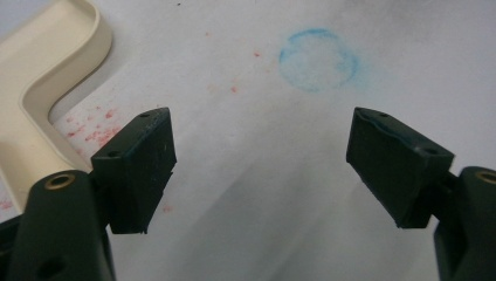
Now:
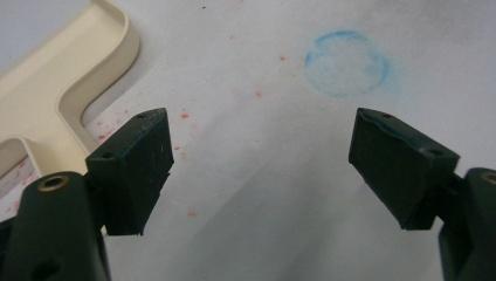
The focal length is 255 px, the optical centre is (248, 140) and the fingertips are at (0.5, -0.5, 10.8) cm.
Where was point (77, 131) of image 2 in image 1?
[45, 128]
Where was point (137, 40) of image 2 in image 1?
[109, 35]
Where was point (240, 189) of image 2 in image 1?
[223, 184]
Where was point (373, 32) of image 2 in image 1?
[343, 30]
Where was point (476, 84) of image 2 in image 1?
[436, 80]
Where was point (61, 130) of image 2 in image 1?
[26, 127]
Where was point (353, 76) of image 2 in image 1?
[325, 72]
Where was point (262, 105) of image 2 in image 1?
[237, 101]
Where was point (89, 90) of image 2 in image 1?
[57, 86]
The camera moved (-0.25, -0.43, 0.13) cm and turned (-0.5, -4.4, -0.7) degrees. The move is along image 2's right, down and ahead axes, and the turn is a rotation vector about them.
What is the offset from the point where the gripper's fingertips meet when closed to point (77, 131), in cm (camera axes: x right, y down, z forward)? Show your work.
Match in image 1: (45, 128)
Lens distortion: small
Without the rotation = (45, 128) rotated by (0.5, 4.4, 0.7) degrees = (75, 124)
Disparity in y = 124 − 131 = -7 px, too small to triangulate
Depth ≈ 14.6 cm
Right of the camera = (x − centre x) × depth ÷ focal length = (77 − 248) × 14.6 ÷ 255 = -9.8 cm
Down from the camera = (y − centre y) × depth ÷ focal length = (131 − 140) × 14.6 ÷ 255 = -0.5 cm
From the fingertips = (right, down, depth) − fingertips = (-9.8, -0.5, 14.6) − (0.5, -0.5, 10.8) = (-10.3, 0.0, 3.8) cm
If I closed now, would that point be between the fingertips? no
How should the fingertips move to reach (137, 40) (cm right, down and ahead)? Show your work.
Match in image 1: (109, 35)
Lens distortion: small
Without the rotation = (109, 35) rotated by (0.5, 4.4, 0.7) degrees = (134, 35)
Disparity in y = 35 − 40 = -5 px, too small to triangulate
Depth ≈ 18.2 cm
Right of the camera = (x − centre x) × depth ÷ focal length = (137 − 248) × 18.2 ÷ 255 = -7.9 cm
Down from the camera = (y − centre y) × depth ÷ focal length = (40 − 140) × 18.2 ÷ 255 = -7.1 cm
From the fingertips = (right, down, depth) − fingertips = (-7.9, -7.1, 18.2) − (0.5, -0.5, 10.8) = (-8.4, -6.6, 7.4) cm
If I closed now, would that point be between the fingertips? no
